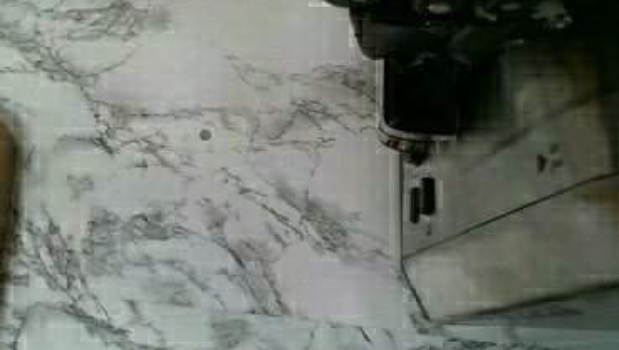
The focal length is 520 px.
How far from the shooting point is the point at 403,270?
0.802 ft

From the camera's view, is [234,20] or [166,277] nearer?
[166,277]

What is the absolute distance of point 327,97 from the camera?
28.9 centimetres

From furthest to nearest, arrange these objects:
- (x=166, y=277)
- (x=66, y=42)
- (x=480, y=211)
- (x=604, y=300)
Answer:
(x=66, y=42)
(x=166, y=277)
(x=480, y=211)
(x=604, y=300)

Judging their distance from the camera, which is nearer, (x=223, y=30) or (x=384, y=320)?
(x=384, y=320)

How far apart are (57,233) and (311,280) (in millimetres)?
122

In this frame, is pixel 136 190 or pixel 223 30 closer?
pixel 136 190

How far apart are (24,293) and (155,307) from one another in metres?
0.058

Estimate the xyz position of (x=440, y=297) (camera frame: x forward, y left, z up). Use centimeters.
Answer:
(21.1, -5.3, -5.0)

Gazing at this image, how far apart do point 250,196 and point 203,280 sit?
0.047m

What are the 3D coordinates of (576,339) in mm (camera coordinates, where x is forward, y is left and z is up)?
(266, -137, -85)

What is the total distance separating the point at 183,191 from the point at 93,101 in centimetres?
6.8

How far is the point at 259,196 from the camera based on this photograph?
0.878 feet

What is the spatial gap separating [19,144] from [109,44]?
0.227 ft

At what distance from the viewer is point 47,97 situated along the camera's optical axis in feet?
0.880

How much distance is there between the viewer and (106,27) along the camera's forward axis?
0.931ft

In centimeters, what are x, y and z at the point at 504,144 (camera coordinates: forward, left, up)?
(15.5, -5.9, 0.9)

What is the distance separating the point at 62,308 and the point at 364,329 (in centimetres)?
14.0

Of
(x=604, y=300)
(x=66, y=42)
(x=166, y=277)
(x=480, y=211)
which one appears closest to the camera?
(x=604, y=300)

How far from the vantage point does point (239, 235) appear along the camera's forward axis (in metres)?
0.260

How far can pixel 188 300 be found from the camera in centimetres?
24.8

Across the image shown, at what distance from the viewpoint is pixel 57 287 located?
0.242 m

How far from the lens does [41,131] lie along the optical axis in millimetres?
262
